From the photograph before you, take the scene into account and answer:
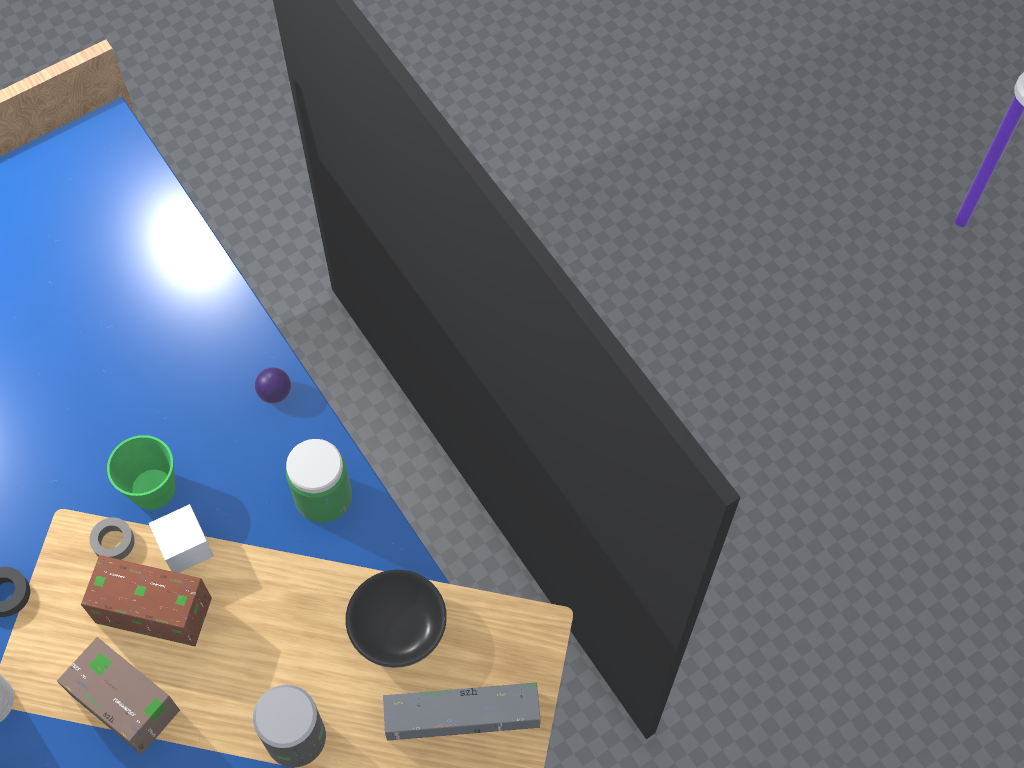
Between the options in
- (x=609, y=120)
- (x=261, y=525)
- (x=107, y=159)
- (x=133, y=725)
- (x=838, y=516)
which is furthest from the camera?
(x=609, y=120)

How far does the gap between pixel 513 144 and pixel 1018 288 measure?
3.619 feet

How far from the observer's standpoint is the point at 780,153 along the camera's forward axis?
3.304 m

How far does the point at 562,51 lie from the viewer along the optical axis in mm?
3426

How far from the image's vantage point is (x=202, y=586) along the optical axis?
1.890 meters

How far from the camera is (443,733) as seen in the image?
1.855m

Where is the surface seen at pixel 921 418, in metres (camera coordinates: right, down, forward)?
(0.810, 0.068, 3.023)

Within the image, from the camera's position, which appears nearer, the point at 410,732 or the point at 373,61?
the point at 410,732

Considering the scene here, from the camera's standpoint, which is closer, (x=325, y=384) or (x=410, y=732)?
(x=410, y=732)

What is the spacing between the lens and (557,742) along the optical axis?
273.5 centimetres

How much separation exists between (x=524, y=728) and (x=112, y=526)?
59.1 centimetres

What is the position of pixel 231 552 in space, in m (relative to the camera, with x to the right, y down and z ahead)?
(-0.362, 0.218, 1.972)

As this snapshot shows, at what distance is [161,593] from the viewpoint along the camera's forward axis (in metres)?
1.867

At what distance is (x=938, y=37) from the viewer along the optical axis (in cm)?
344.7

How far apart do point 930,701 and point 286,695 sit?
4.725ft

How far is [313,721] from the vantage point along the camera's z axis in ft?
5.794

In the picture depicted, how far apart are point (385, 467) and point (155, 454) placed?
101.1 cm
